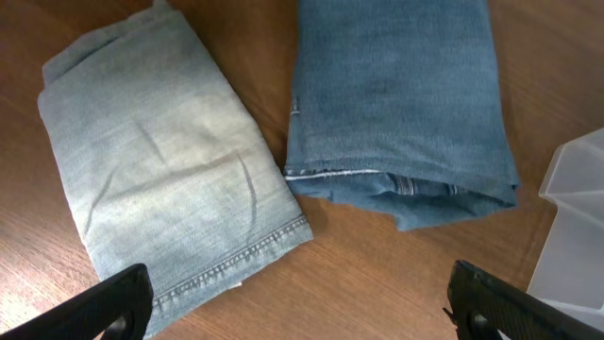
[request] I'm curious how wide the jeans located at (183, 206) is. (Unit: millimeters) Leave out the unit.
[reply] 160
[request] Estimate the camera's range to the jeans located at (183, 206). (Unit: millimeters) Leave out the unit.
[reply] 246
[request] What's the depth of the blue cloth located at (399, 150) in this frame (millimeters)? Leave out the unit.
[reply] 239
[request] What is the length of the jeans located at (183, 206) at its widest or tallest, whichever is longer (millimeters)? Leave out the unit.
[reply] 238
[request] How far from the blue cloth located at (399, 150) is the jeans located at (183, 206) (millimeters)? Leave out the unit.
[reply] 177
